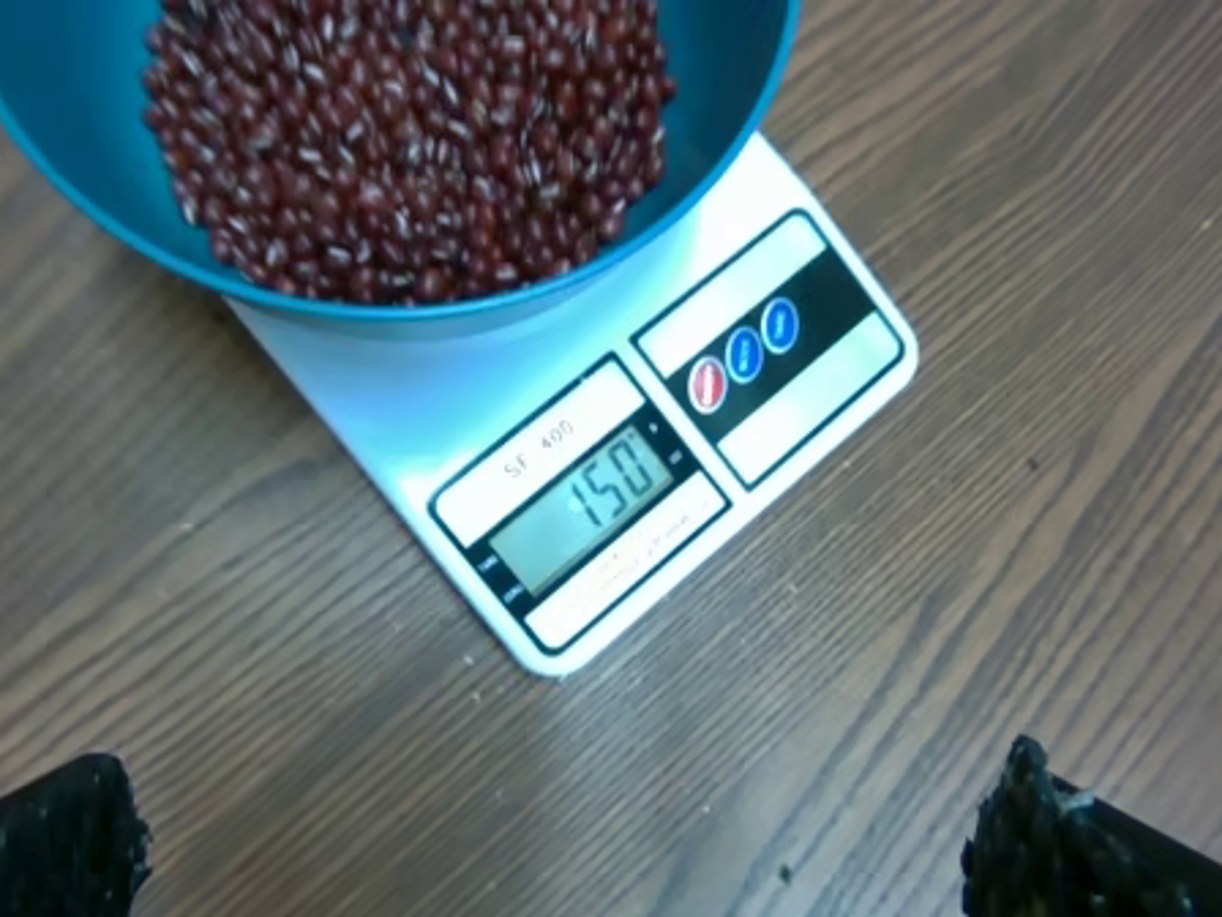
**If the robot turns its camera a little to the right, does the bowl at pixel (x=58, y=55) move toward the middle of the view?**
no

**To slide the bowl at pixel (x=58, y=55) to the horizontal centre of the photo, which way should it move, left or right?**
right

